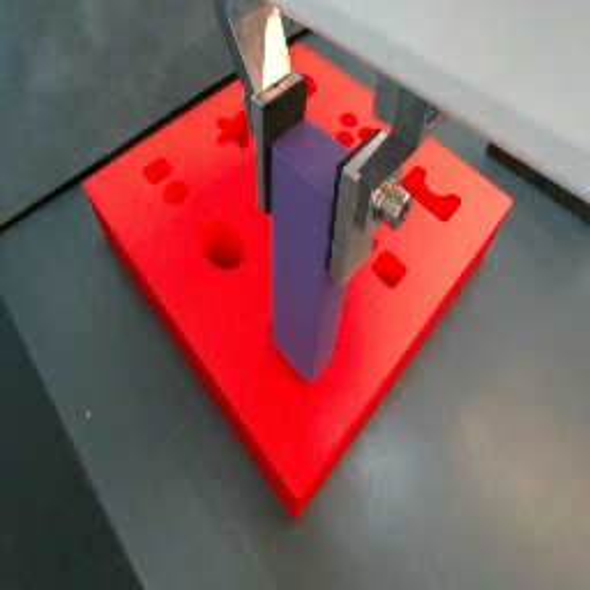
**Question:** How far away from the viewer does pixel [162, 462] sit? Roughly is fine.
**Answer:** 23 centimeters

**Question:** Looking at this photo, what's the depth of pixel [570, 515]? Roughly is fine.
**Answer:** 22 centimeters

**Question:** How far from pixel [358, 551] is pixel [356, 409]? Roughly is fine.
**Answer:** 7 centimeters

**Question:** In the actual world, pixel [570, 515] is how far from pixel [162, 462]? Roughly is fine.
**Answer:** 25 centimeters

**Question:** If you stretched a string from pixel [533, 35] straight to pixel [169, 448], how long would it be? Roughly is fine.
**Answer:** 23 centimeters

